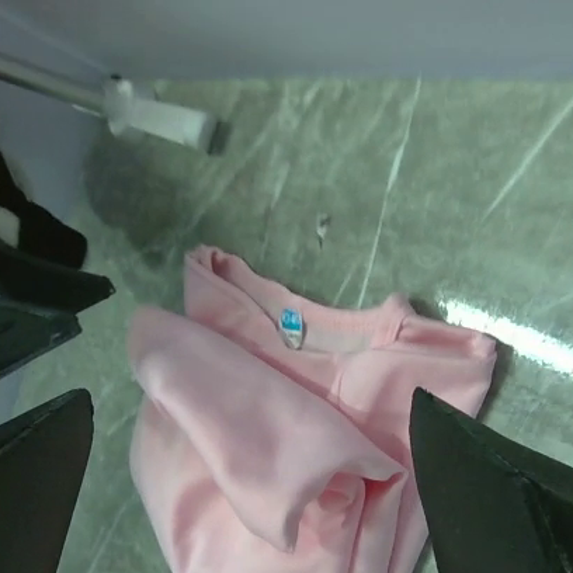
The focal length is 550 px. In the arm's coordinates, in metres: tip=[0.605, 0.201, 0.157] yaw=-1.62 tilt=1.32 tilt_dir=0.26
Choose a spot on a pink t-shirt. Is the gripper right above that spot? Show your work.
Pink t-shirt: pixel (278, 465)
Where the gripper would land: (499, 440)
Gap right in the picture ≈ -0.070 m
Gap up in the picture ≈ -0.009 m
Picture right, in the arm's axes = (cos(yaw), sin(yaw)) = (cos(-1.62), sin(-1.62)) = (-0.049, -0.999)
Picture up, in the arm's axes = (-sin(yaw), cos(yaw)) = (0.999, -0.049)
Move = gap right * picture right + gap up * picture up = -0.070 * (-0.049, -0.999) + (-0.009) * (0.999, -0.049) = (-0.006, 0.070) m
New position = tip + move = (0.605, 0.201) + (-0.006, 0.070) = (0.599, 0.271) m
Distance to move = sqrt((-0.006)^2 + 0.070^2) = 0.070 m
Lined up (within 0.02 m)? 0.070 >= 0.02, so no
